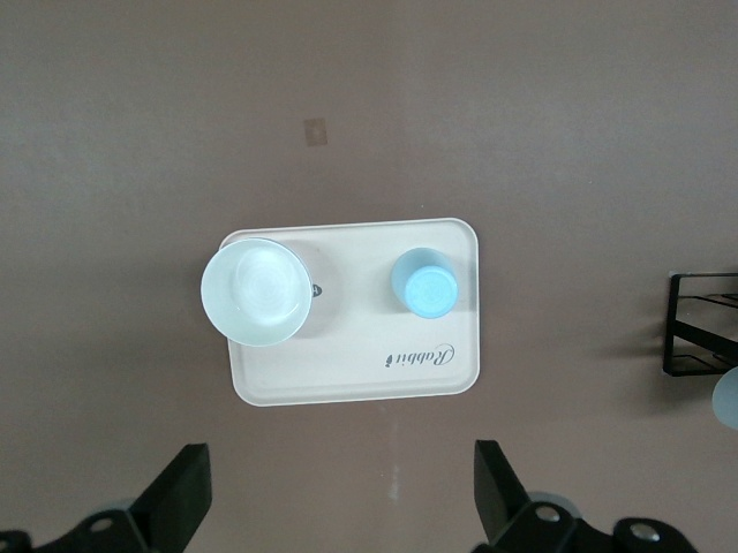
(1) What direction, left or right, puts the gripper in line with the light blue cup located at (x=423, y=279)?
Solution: Right.
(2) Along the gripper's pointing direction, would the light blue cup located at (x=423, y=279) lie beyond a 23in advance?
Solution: No.
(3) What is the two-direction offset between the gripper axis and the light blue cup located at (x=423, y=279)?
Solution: Right 2.4in, up 1.5in.
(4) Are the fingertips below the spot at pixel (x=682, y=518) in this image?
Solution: No.
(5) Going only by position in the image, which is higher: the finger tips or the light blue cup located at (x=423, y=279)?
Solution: The light blue cup located at (x=423, y=279).
